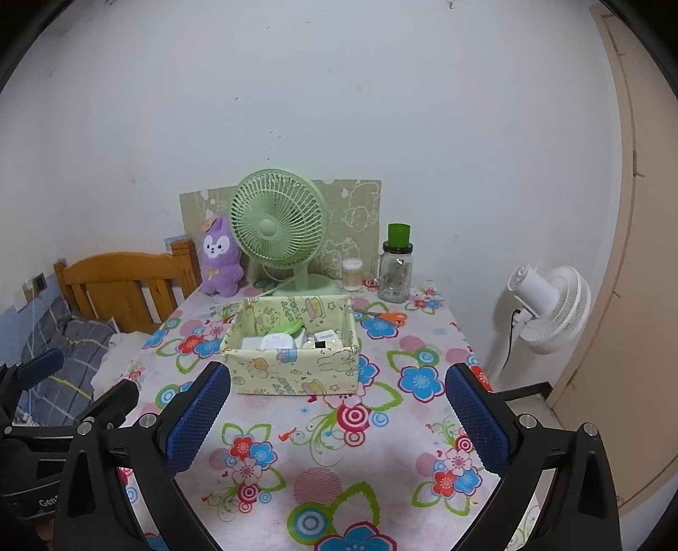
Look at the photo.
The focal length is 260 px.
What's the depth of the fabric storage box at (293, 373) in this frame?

It's roughly 35.5 centimeters from the lens.

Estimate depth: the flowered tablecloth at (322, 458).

Close to 28.9 centimeters.

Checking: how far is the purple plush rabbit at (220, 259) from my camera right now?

Maybe 65.1 centimeters.

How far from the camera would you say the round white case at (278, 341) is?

The camera is 36.8 centimeters from the round white case at (278, 341).

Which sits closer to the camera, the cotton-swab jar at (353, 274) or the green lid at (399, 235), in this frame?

The green lid.

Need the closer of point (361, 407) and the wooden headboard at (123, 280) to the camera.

Point (361, 407), by the look of it.

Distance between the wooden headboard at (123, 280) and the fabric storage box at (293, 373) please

They're about 87.0 centimeters apart.

